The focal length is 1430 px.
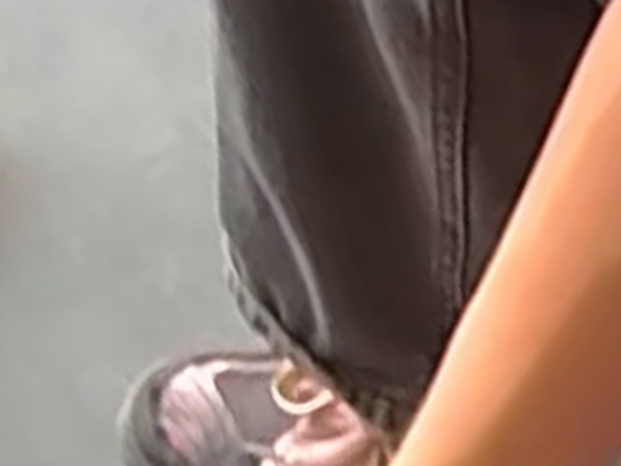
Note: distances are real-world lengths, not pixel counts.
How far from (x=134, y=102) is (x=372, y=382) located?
322mm

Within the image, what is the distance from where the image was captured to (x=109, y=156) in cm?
80.1

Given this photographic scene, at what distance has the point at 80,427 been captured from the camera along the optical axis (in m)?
0.720

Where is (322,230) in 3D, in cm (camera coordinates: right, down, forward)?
(0.4, -0.1, 52.4)

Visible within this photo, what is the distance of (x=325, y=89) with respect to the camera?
19.87 inches

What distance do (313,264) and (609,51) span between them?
0.673 ft

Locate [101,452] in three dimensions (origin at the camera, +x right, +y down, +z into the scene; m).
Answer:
(-0.104, 0.109, 0.712)

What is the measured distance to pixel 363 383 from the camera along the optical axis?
55.4 centimetres

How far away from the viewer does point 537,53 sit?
437mm

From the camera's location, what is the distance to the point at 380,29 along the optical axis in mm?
458

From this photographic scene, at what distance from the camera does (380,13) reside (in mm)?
452

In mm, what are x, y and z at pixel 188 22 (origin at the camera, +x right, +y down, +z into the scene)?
(-71, -122, 845)

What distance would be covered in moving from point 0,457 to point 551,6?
41.3cm

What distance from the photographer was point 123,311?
0.753 m

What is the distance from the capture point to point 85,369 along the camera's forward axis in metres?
0.736
